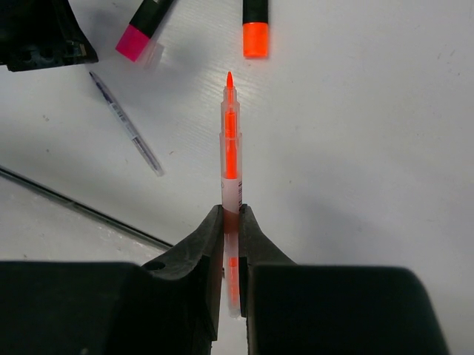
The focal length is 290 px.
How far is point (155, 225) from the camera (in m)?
0.367
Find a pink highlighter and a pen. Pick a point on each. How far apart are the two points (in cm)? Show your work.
Pink highlighter: at (150, 14), depth ~ 31.0 cm
Pen: at (130, 131), depth ~ 34.3 cm
Difference across the image ~ 12.6 cm
Depth difference = 34.3 - 31.0 = 3.3 cm
Total distance = sqrt(difference across the image**2 + depth difference**2) = sqrt(12.6**2 + 3.3**2) = 13.0 cm
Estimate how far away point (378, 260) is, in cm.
34.9
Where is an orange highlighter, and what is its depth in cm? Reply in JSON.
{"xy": [231, 136], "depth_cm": 13.5}
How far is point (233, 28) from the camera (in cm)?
31.8
